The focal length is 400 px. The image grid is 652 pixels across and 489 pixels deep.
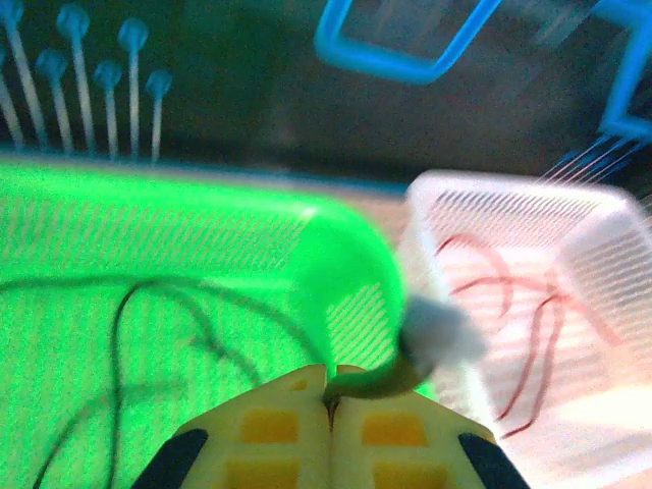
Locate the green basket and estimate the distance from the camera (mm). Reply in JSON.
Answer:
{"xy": [346, 255], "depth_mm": 324}

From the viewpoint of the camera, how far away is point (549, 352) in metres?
0.450

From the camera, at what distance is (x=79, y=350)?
0.922 feet

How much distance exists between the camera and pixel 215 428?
64 millimetres

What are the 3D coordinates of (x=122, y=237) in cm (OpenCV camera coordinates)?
(-14.6, -0.4, 28.4)

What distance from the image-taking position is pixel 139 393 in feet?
0.927

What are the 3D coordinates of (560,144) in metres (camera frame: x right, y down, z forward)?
(0.295, -0.125, 0.493)

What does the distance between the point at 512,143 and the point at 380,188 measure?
0.548 ft

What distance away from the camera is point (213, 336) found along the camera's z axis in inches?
12.65

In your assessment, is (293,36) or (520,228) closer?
(293,36)

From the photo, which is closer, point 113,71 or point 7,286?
point 7,286

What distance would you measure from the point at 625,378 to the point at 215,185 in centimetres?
51.6

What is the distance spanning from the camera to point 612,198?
0.476 m

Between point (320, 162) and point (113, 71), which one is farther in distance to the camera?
point (320, 162)

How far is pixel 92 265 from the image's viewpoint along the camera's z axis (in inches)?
11.81

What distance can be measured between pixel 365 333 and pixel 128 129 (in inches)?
10.81

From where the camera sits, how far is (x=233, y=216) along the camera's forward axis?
289 millimetres

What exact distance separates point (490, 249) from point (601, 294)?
0.518ft

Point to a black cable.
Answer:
(381, 379)
